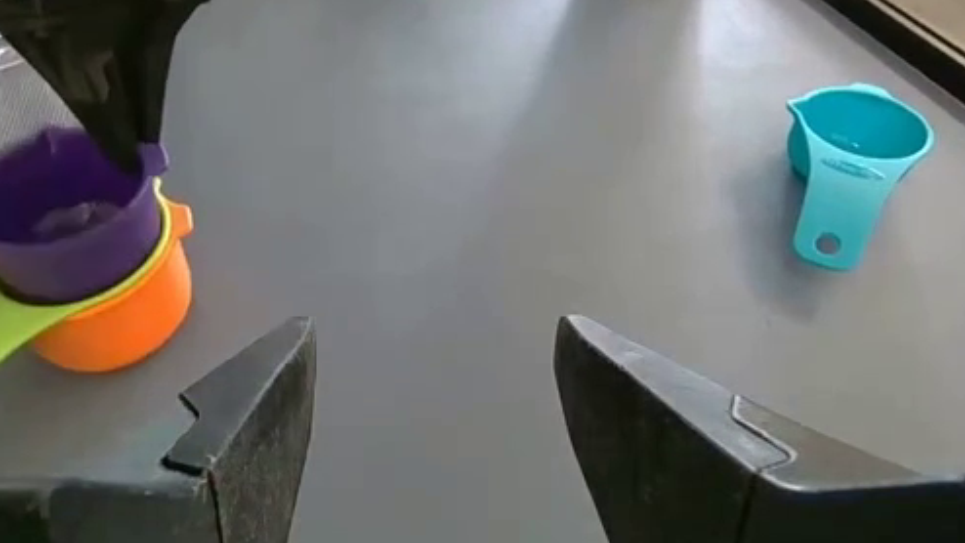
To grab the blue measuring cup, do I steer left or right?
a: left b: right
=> b
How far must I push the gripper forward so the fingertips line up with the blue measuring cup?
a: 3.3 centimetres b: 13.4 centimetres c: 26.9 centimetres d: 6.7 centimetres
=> c
